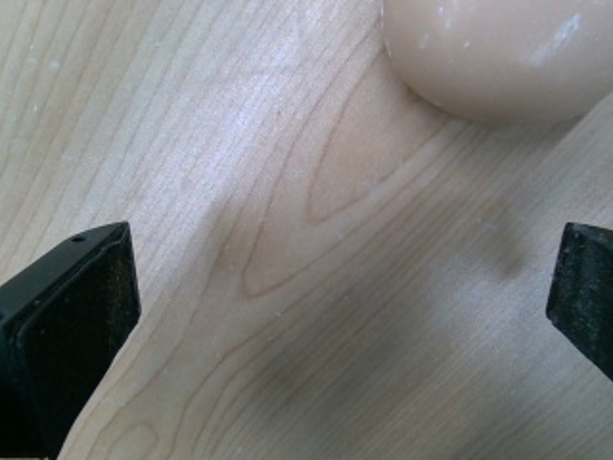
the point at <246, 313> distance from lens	4.6 inches
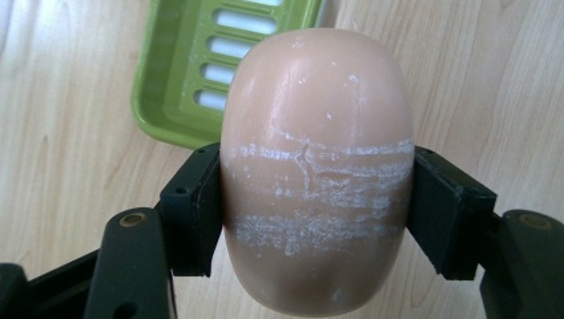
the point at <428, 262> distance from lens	7.0 inches
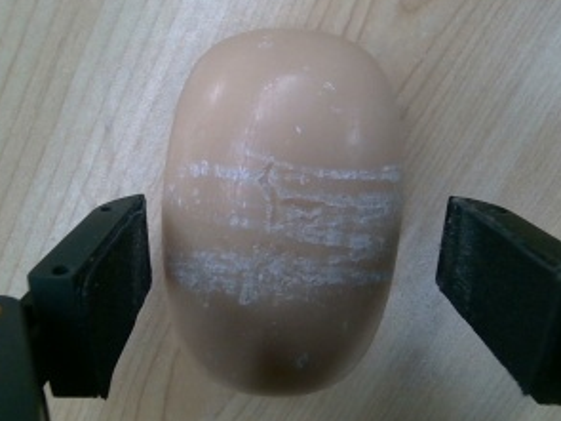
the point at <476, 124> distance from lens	4.5 inches
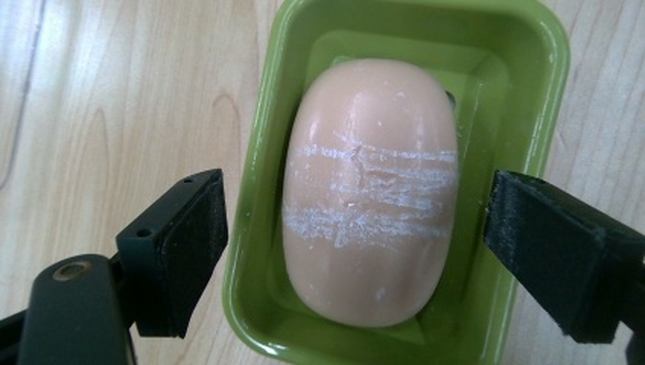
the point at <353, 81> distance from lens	3.6 inches
